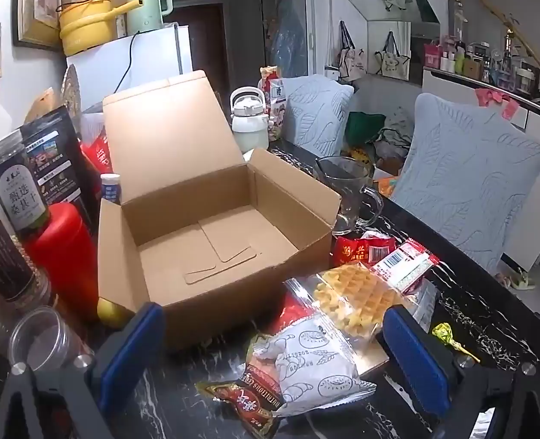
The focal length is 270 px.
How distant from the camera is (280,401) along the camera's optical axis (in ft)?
0.638

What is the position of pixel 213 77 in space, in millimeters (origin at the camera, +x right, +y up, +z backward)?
(-830, 2110, -3448)

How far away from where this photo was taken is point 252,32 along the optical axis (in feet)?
8.856

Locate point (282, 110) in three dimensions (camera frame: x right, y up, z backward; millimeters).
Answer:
(40, 346, -790)

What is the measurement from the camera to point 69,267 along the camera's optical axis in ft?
0.806

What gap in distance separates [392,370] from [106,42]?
1223 mm

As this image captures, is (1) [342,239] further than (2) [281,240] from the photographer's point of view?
No

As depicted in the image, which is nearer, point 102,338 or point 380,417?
point 380,417

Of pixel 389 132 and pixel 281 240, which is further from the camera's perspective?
pixel 389 132

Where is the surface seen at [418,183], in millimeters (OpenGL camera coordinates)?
(449, 111, -707)

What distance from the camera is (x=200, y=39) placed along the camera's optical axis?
9.997 feet

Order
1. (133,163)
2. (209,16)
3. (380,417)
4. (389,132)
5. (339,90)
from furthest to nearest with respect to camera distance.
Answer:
(209,16) → (389,132) → (339,90) → (133,163) → (380,417)

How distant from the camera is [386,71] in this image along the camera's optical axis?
6.704 ft

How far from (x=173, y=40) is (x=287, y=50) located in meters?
1.399

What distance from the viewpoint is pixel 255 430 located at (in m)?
0.176

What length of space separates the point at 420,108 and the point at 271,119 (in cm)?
46.9

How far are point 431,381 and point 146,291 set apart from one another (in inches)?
13.84

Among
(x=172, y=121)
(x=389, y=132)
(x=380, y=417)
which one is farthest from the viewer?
(x=389, y=132)

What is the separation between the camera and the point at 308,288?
0.811 feet

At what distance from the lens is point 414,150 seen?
712mm

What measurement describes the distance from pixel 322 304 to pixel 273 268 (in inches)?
2.44

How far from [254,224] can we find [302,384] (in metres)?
0.311

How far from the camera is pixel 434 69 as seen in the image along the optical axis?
1285mm
